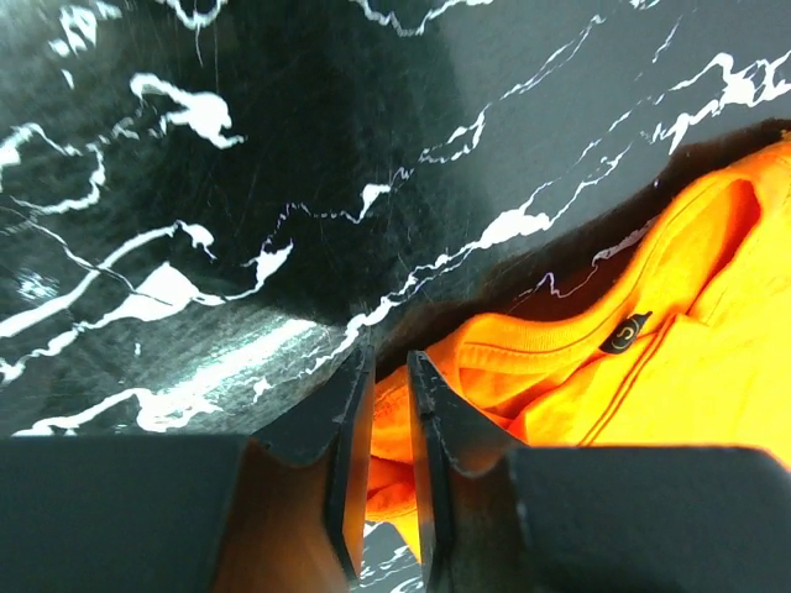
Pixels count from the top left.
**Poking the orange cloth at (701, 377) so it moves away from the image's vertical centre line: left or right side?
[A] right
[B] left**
[B]

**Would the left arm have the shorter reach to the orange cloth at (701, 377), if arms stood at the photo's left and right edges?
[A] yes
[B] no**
[B]

